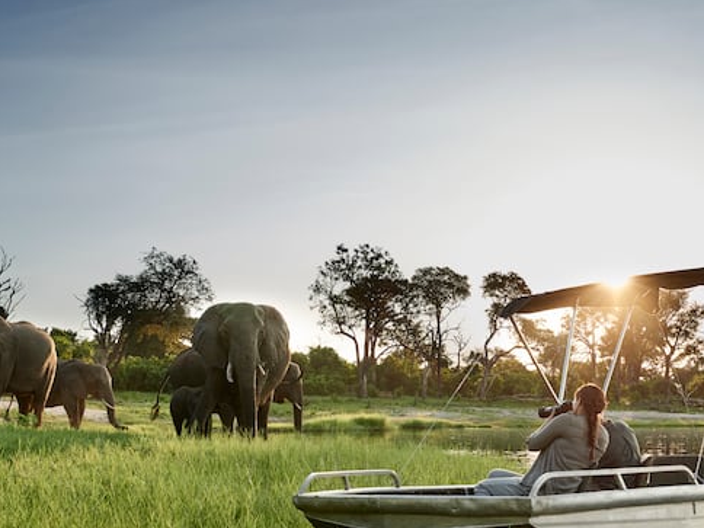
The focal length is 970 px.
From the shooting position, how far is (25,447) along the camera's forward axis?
1450 centimetres

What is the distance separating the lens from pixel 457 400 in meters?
55.8

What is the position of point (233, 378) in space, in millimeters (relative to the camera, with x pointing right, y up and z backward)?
(-2404, -2353, -20077)

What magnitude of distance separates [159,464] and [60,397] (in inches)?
697

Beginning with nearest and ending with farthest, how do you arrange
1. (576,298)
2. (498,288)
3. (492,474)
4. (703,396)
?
(492,474), (576,298), (498,288), (703,396)

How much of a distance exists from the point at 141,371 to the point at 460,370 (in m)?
22.0

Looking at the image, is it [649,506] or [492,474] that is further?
[492,474]

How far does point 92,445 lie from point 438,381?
46055 mm

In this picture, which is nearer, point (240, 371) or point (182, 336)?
point (240, 371)

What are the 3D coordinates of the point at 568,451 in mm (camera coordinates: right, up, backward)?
(1654, -1441, -7314)

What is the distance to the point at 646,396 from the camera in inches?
2461

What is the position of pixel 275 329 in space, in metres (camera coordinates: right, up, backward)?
(-1.70, -1.48, -22.02)

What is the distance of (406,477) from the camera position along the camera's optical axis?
12.5m

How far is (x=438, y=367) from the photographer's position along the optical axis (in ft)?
194

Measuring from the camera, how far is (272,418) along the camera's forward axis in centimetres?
4047

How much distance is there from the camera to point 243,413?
64.2 ft

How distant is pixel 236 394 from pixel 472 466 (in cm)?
790

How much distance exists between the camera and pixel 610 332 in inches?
2074

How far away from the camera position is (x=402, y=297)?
62.9 metres

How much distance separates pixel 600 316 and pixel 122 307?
3085cm

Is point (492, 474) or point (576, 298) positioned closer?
point (492, 474)

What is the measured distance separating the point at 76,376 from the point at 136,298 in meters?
37.1

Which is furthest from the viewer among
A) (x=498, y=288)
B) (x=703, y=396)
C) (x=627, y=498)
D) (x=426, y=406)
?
(x=703, y=396)
